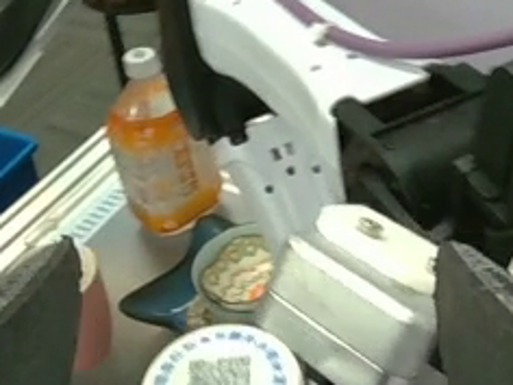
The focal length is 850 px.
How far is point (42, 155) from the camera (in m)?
2.476
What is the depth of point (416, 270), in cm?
19.0
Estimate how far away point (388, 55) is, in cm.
38.4
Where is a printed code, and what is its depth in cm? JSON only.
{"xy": [218, 383], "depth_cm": 14.7}
